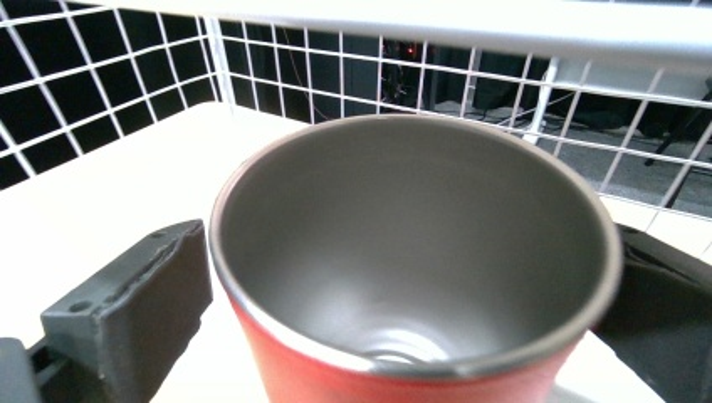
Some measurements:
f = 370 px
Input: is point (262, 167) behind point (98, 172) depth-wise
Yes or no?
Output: no
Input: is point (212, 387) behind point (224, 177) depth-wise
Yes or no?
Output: no
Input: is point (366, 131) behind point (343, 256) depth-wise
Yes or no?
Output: no
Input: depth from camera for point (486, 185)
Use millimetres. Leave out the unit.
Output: 120
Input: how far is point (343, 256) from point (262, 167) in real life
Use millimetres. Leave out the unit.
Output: 57
